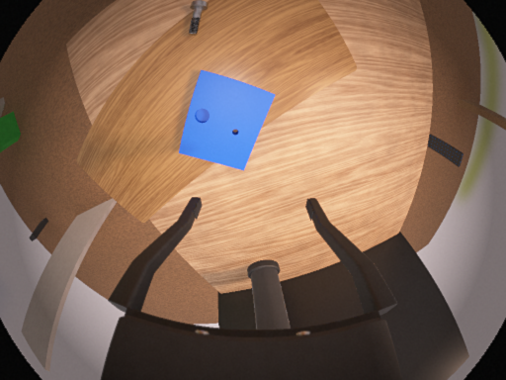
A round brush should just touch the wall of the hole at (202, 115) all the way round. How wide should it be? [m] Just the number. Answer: 0.020
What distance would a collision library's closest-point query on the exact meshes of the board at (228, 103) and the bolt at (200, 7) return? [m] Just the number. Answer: 0.051
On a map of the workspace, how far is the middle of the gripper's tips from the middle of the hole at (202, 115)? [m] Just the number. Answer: 0.074
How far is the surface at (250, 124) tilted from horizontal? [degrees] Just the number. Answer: 0
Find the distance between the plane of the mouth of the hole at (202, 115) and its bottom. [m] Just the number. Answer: 0.010
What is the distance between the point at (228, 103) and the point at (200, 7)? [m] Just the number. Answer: 0.142
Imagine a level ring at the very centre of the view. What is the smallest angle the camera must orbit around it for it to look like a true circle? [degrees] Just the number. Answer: 35
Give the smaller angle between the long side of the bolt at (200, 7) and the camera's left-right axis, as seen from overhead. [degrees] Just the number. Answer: 80
